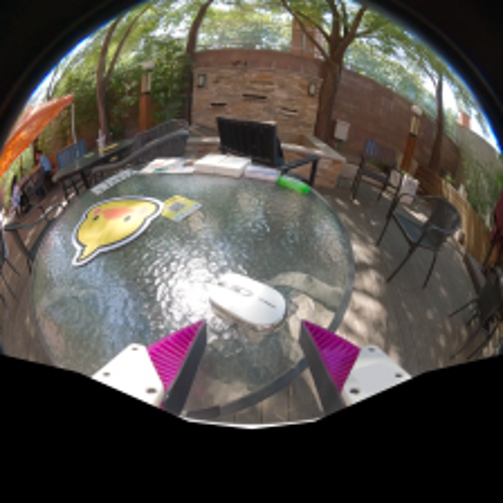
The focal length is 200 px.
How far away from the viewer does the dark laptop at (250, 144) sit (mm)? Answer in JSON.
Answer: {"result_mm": 1002}
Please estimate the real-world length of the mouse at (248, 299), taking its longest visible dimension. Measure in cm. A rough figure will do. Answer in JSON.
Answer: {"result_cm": 10}
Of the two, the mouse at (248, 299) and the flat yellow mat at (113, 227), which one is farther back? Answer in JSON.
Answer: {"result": "flat yellow mat"}
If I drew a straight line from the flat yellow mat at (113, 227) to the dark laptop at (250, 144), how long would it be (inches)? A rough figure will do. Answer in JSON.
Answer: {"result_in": 36}
